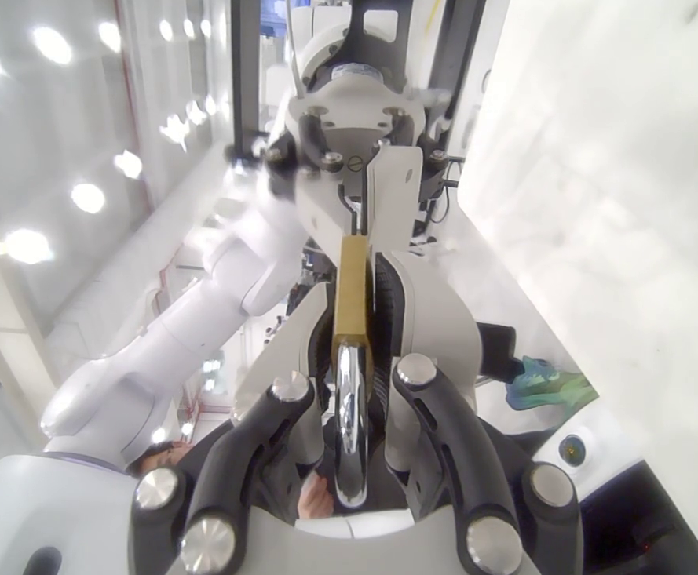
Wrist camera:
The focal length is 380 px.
Measured point to point, the surface at <334, 104> and the surface at <671, 70> are 21.0 cm apart.
The 3D distance between the surface at <118, 0> and the surface at <451, 23> comes to 511.7 cm.
The nearer to the camera, of the surface at <57, 135> and the surface at <591, 5>, is the surface at <591, 5>.
Measured from the camera, the surface at <334, 104> is 19.2 cm away.
Relative to the camera, the surface at <118, 0> is deeper than the surface at <671, 70> by 420.4 cm.
The segment joining the surface at <57, 135> and the surface at <591, 5> has a length of 531.7 cm.
